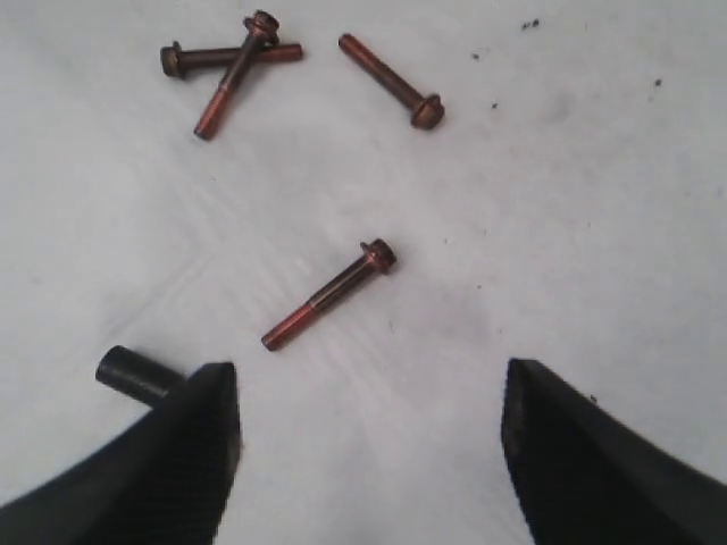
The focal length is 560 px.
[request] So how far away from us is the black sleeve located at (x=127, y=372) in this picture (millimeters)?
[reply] 243 mm.
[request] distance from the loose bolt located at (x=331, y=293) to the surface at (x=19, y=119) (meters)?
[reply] 0.187 m.
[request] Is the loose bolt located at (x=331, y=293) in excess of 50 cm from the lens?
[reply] No.
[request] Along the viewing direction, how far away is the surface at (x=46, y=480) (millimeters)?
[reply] 245 mm.
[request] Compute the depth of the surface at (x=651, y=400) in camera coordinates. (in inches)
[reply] 10.1 in.
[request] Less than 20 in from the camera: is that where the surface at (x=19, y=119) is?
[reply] Yes.
